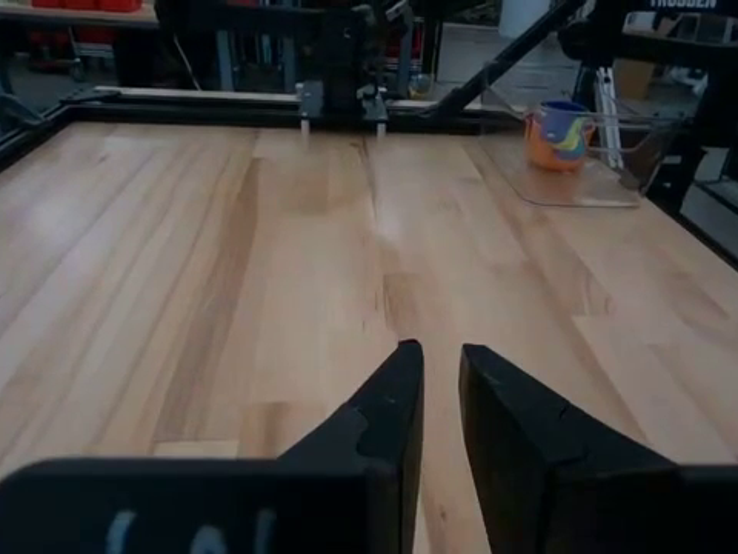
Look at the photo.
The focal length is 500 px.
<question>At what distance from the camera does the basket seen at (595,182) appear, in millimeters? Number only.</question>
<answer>575</answer>
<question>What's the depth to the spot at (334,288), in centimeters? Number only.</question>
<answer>39.4</answer>
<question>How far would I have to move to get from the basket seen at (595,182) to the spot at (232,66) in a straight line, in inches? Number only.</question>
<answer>110.8</answer>
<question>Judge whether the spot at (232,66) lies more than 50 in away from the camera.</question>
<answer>yes</answer>
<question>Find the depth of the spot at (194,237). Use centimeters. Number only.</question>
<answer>44.8</answer>
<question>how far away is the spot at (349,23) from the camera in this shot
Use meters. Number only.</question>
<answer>0.646</answer>
